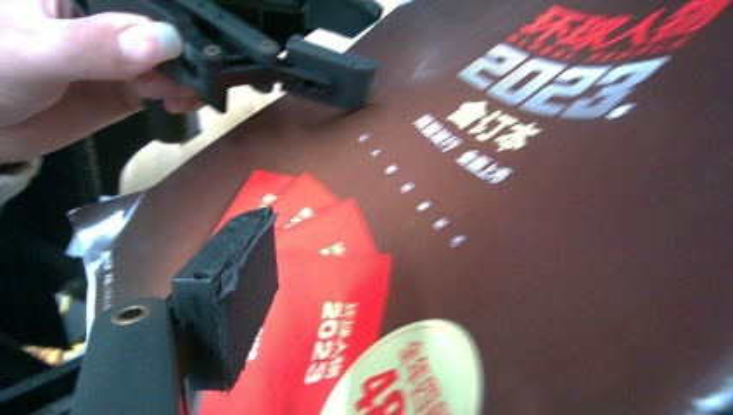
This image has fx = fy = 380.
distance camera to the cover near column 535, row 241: 11 centimetres
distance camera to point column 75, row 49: 15 centimetres
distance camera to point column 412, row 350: 11 centimetres
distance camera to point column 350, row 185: 15 centimetres
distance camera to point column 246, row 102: 30 centimetres
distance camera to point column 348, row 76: 16 centimetres
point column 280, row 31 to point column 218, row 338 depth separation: 14 centimetres
